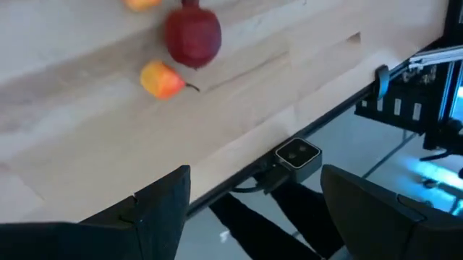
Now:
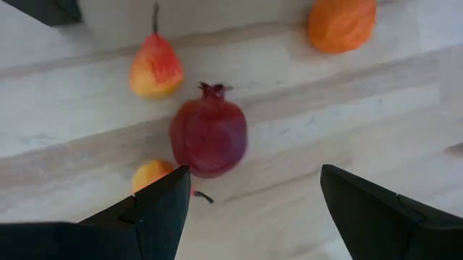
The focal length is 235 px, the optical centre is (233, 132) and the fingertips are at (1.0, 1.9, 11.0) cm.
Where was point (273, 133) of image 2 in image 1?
[233, 34]
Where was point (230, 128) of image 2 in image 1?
[210, 27]
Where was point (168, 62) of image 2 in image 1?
out of view
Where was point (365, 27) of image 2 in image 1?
out of view
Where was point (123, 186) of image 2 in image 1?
[132, 88]
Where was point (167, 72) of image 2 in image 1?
out of view
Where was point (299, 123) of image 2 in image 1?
[250, 26]
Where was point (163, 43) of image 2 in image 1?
out of view
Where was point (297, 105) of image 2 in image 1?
[248, 10]
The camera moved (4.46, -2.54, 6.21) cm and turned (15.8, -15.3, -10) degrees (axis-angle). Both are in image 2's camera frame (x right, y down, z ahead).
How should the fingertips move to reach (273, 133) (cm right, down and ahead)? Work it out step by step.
Same point in image 1: (233, 34)
Lens distortion: small
With the camera's turn undone = (233, 34) rotated by (-15.8, 15.3, 10) degrees = (306, 108)
Disparity in x = 306 - 273 = 33 px
Pixels from centre = 306 - 233 = 73 px
Depth = (focal length × move right - pixels from centre × move ahead) / disparity = (235 × 4.46 - 73 × 6.21) / 33 = (1048.1 - 453.33) / 33 = 594.77 / 33 = 18.0 cm
Right of the camera = (x - centre x) × depth / focal length = (273 - 233) × 18.0 / 235 = 3.1 cm
Down from the camera = (y - centre y) × depth / focal length = (133 - 132) × 18.0 / 235 = 0.1 cm
From the fingertips = (right, down, depth) - fingertips = (3.1, 0.1, 18.0) - (1.0, 1.9, 11.0) = (2.1, -1.8, 7.0) cm
Is that point where the fingertips would close? no
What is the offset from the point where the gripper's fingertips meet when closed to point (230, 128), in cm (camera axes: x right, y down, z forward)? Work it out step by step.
Same point in image 1: (210, 27)
Lens distortion: small
With the camera's turn undone = (210, 27) rotated by (-15.8, 15.3, 10) degrees = (285, 100)
Disparity in x = 285 - 230 = 55 px
Pixels from centre = 285 - 233 = 52 px
Depth = (focal length × move right - pixels from centre × move ahead) / disparity = (235 × 4.46 - 52 × 6.21) / 55 = (1048.1 - 322.92) / 55 = 725.18 / 55 = 13.2 cm
Right of the camera = (x - centre x) × depth / focal length = (230 - 233) × 13.2 / 235 = -0.2 cm
Down from the camera = (y - centre y) × depth / focal length = (128 - 132) × 13.2 / 235 = -0.2 cm
From the fingertips = (right, down, depth) - fingertips = (-0.2, -0.2, 13.2) - (1.0, 1.9, 11.0) = (-1.2, -2.1, 2.2) cm
Is that point where the fingertips would close? no
